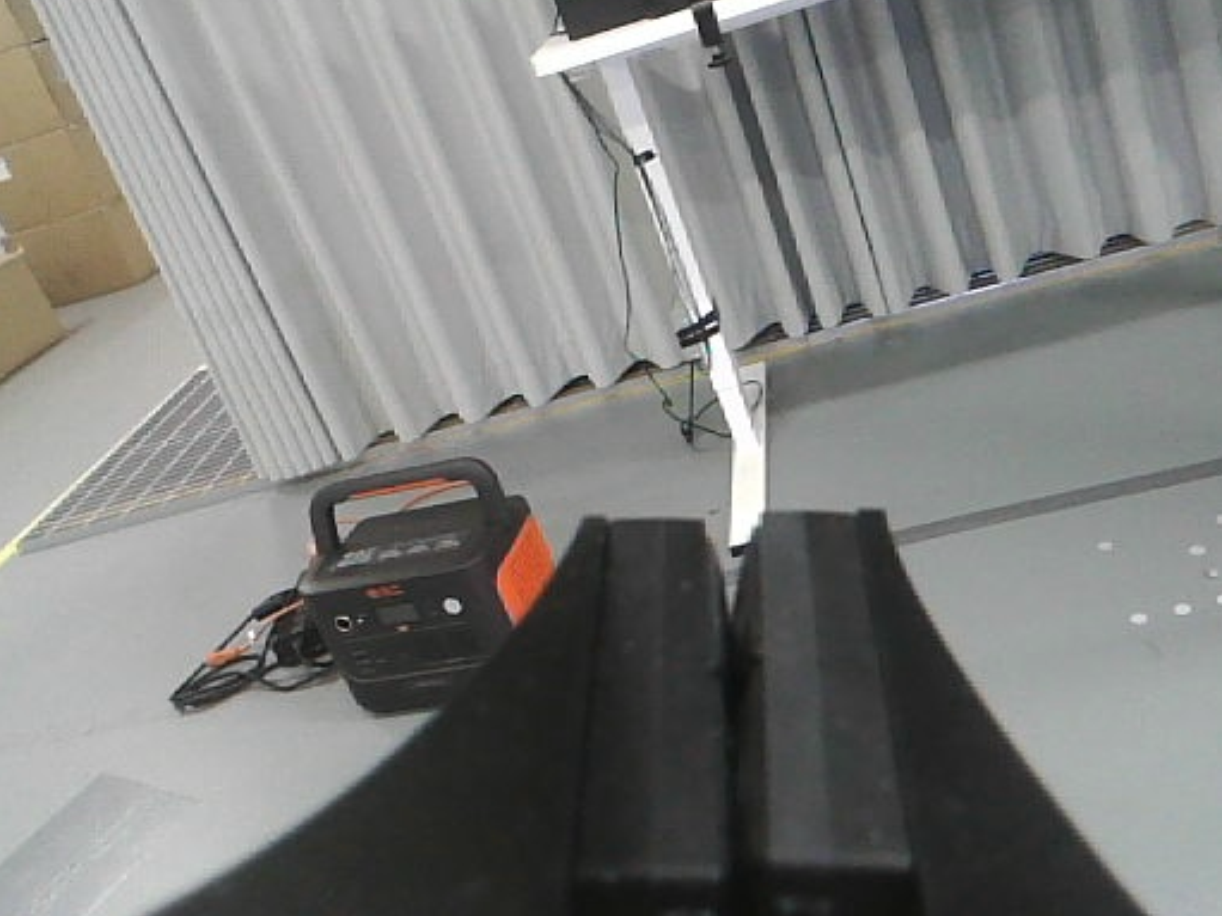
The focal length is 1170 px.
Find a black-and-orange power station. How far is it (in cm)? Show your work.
Location: (419, 589)
Endpoints: (318, 632), (530, 510)
Size in the image = √((530 − 318)² + (632 − 510)²) = 245 px
Physical size ≈ 33.5 cm
Distance from the camera = focal length × physical size / size in the image = 1170 × 33.5 / 245 = 160.0 cm
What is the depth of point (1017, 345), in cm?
223.3
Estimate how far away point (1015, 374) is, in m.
2.137
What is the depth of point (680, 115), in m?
2.398
